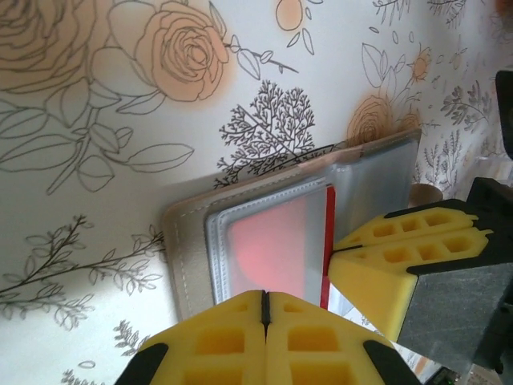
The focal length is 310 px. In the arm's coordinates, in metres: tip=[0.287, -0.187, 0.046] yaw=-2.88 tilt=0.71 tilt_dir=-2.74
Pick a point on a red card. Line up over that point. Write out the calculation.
Red card: pixel (276, 249)
Spot straight below the gripper: (221, 272)
Gap right in the image ≈ 0.025 m
Gap up in the image ≈ 0.000 m
Image right, in the arm's axes = (cos(yaw), sin(yaw)) = (cos(-2.88), sin(-2.88)) = (-0.966, -0.259)
Image up, in the arm's axes = (-sin(yaw), cos(yaw)) = (0.259, -0.966)
Move = gap right * image right + gap up * image up = 0.025 * (-0.966, -0.259) + 0.000 * (0.259, -0.966) = (-0.024, -0.006) m
New position = tip + move = (0.287, -0.187) + (-0.024, -0.006) = (0.263, -0.193) m
Length of the move = sqrt((-0.024)^2 + (-0.006)^2) = 0.025 m
Lined up already (within 0.02 m)? 0.025 >= 0.02, so no
